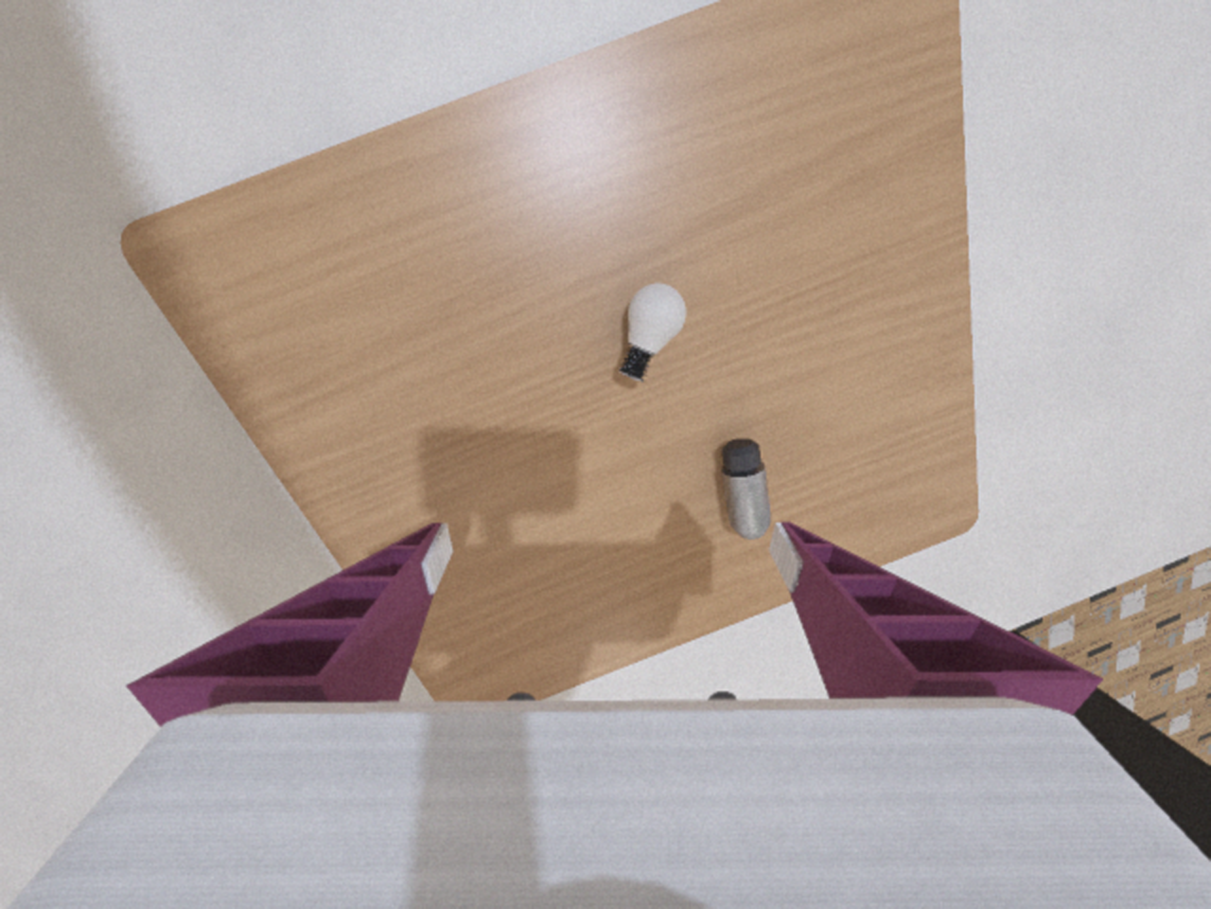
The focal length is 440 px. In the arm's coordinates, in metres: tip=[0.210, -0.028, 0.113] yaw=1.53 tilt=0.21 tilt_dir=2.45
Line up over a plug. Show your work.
Plug: pixel (746, 487)
Going straight down, the gripper lands at: (585, 450)
Gap right in the picture: about 0.079 m
Gap up in the picture: about -0.017 m
Picture right, in the arm's axes = (cos(yaw), sin(yaw)) = (cos(1.53), sin(1.53)) = (0.041, 0.999)
Picture up, in the arm's axes = (-sin(yaw), cos(yaw)) = (-0.999, 0.041)
Move = gap right * picture right + gap up * picture up = 0.079 * (0.041, 0.999) + (-0.017) * (-0.999, 0.041) = (0.020, 0.078) m
New position = tip + move = (0.210, -0.028) + (0.020, 0.078) = (0.230, 0.050) m
Distance to move = sqrt(0.020^2 + 0.078^2) = 0.081 m
Lined up before moving (within 0.02 m)? 0.081 >= 0.02, so no
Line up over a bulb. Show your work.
Bulb: pixel (651, 326)
Going straight down, the gripper lands at: (585, 450)
Gap right in the picture: about 0.027 m
Gap up in the picture: about 0.062 m
Picture right, in the arm's axes = (cos(yaw), sin(yaw)) = (cos(1.53), sin(1.53)) = (0.041, 0.999)
Picture up, in the arm's axes = (-sin(yaw), cos(yaw)) = (-0.999, 0.041)
Move = gap right * picture right + gap up * picture up = 0.027 * (0.041, 0.999) + 0.062 * (-0.999, 0.041) = (-0.061, 0.030) m
New position = tip + move = (0.210, -0.028) + (-0.061, 0.030) = (0.149, 0.002) m
Distance to move = sqrt((-0.061)^2 + 0.030^2) = 0.068 m
Lined up before moving (within 0.02 m)? 0.068 >= 0.02, so no
